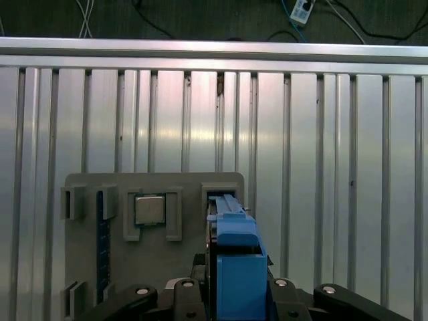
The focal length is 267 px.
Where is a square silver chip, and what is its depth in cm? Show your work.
Position in the image: (150, 209)
Opposite edges: (150, 195), (150, 225)
Apparent size = 225 - 195 = 30 px
Physical size ≈ 3.4 cm
Depth = focal length × physical size / apparent size = 267 × 3.4 / 30 = 30.3 cm
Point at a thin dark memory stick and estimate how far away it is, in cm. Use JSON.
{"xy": [102, 248], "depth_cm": 28.7}
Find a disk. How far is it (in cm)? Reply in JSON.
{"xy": [234, 254], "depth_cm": 11.6}
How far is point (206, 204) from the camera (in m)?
0.27
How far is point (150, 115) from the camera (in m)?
0.32
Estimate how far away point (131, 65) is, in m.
0.32
